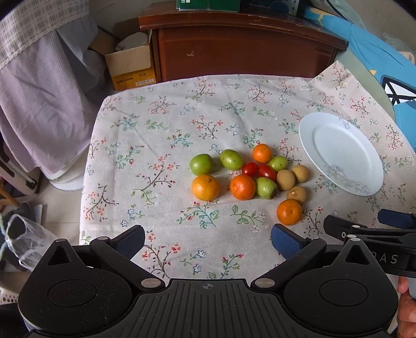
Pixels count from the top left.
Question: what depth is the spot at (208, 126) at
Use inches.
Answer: Approx. 12.7 inches

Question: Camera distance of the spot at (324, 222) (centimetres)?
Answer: Approx. 16.3 centimetres

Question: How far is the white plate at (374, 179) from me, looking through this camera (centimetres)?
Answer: Approx. 26.8 centimetres

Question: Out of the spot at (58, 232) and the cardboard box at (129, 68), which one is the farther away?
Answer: The spot at (58, 232)

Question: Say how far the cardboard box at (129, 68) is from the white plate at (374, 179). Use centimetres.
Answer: Approx. 63.6 centimetres

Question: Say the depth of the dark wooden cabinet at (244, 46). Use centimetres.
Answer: Approx. 34.1 centimetres

